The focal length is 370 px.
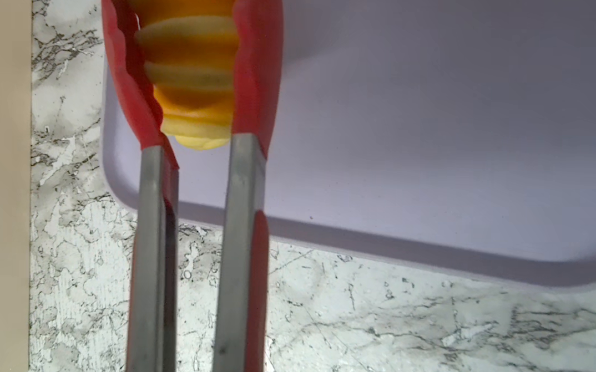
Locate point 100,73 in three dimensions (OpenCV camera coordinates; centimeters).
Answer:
(-13.6, -7.4, 23.4)

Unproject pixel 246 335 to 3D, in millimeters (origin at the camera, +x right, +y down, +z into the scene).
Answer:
(-11, 28, 75)

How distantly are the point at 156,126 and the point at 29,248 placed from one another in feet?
0.807

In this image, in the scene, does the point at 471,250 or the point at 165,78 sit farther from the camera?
the point at 471,250

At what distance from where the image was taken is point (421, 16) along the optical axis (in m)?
0.207

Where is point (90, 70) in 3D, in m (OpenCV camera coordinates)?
(-0.145, -0.077, 0.235)

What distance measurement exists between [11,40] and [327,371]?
29.4cm

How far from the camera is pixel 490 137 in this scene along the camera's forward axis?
20.5 centimetres

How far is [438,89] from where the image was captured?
0.207m

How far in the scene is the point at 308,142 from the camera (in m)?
0.216

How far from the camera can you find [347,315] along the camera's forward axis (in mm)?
220

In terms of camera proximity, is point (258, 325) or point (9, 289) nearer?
point (258, 325)

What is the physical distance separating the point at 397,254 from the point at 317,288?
0.046 metres

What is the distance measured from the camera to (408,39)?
20.8 centimetres

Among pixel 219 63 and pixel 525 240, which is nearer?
pixel 219 63

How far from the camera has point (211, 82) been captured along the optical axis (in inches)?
4.48

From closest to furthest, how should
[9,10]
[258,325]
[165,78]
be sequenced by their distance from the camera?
1. [258,325]
2. [165,78]
3. [9,10]

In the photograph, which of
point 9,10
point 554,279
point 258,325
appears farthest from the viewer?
point 9,10

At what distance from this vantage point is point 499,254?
207 millimetres

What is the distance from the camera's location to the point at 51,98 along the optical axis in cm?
24.1

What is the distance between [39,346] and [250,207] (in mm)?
283

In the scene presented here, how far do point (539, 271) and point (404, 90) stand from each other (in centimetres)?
9.6
